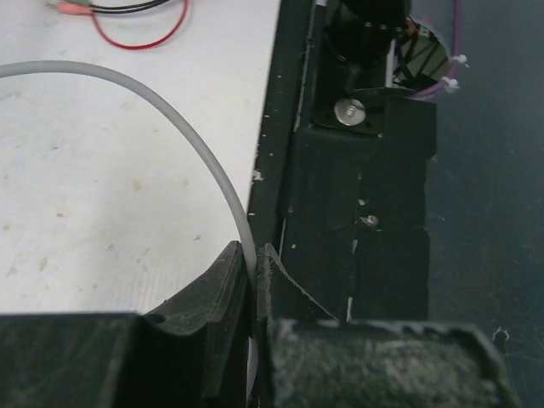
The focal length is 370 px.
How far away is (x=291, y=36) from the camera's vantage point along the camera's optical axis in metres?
0.383

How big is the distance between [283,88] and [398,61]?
129mm

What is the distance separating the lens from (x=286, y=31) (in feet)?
1.257

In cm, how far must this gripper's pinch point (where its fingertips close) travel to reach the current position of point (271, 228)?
17.5

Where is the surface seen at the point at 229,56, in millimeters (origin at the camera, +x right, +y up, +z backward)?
(-42, 146, -365)

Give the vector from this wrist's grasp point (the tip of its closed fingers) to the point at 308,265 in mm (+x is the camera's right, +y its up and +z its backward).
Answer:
(39, -34, -168)

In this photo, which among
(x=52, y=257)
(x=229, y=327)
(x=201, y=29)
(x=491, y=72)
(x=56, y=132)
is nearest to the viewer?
(x=229, y=327)

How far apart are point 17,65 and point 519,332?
515 millimetres

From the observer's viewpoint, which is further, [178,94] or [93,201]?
[178,94]

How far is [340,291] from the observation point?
0.313 meters

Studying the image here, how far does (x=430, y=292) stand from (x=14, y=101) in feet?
1.340

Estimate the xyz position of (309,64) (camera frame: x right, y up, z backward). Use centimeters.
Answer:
(3.8, 14.1, -37.4)

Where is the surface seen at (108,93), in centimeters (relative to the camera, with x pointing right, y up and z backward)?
(-15.2, 10.3, -33.9)

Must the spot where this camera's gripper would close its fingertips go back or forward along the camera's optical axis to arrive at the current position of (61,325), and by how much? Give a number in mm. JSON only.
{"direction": "back", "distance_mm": 116}

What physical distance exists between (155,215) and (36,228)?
97mm

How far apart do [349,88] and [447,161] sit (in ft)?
0.389

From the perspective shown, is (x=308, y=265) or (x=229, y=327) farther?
(x=308, y=265)

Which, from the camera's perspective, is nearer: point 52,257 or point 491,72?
point 52,257

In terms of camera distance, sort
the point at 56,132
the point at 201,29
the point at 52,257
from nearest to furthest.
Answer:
the point at 52,257 < the point at 56,132 < the point at 201,29

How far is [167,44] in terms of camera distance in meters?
0.360

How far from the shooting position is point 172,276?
0.992ft

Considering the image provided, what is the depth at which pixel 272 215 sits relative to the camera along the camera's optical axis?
1.074 feet

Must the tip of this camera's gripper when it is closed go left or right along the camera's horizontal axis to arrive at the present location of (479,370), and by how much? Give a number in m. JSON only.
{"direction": "right", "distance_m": 0.025}

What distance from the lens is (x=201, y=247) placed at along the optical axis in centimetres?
31.2

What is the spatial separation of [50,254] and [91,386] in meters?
0.314

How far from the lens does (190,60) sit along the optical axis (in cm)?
35.8

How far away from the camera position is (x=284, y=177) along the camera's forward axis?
338 millimetres
